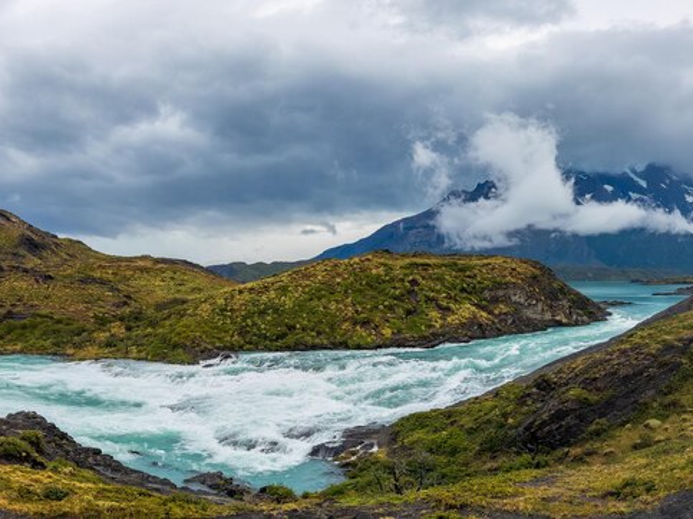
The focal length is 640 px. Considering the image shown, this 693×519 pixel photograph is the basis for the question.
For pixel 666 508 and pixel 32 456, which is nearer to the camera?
pixel 666 508

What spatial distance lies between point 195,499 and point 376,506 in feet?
33.8

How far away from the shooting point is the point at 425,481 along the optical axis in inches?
1678

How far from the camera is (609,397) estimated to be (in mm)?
44957

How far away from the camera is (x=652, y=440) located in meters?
39.8

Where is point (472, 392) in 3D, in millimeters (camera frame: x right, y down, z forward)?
(13642, 14332, 68309)

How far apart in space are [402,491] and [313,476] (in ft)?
36.2

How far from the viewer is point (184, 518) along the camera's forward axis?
89.0ft

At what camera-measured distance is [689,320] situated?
58.3 metres

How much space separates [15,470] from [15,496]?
4999 mm

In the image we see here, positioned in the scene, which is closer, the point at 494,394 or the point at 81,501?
the point at 81,501

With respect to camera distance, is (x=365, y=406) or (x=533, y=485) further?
(x=365, y=406)

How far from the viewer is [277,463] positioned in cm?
5194

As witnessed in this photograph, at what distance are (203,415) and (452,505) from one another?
44696 millimetres

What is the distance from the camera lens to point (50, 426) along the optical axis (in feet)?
164

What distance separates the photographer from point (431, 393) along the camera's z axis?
7015cm

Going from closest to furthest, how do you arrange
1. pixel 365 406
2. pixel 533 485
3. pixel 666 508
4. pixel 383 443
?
pixel 666 508, pixel 533 485, pixel 383 443, pixel 365 406

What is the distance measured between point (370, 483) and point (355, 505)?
39.8 ft

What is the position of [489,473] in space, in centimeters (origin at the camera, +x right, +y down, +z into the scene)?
(945, 1412, 4160)

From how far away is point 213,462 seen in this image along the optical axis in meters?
52.4

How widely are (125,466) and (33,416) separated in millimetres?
10614

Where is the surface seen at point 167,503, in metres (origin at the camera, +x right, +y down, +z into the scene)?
(-8.37, 11.44, 30.09)

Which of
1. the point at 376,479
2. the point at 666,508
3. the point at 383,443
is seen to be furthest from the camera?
the point at 383,443
